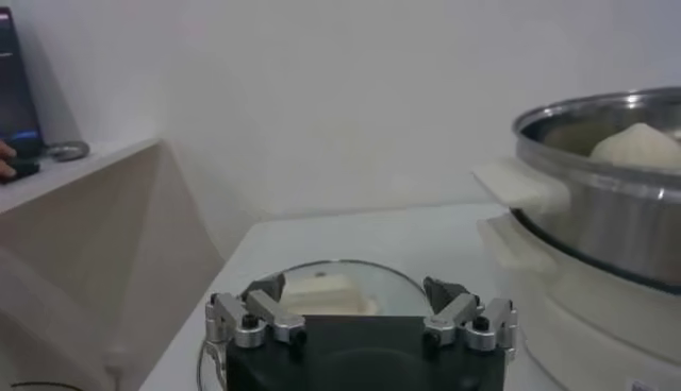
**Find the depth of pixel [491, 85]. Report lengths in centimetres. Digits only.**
58.7

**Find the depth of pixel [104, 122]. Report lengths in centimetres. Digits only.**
69.1

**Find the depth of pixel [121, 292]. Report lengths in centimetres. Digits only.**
85.5

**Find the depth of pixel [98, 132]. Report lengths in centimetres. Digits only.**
69.9

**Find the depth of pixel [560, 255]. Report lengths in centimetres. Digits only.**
25.2

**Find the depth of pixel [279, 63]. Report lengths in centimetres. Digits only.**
61.2

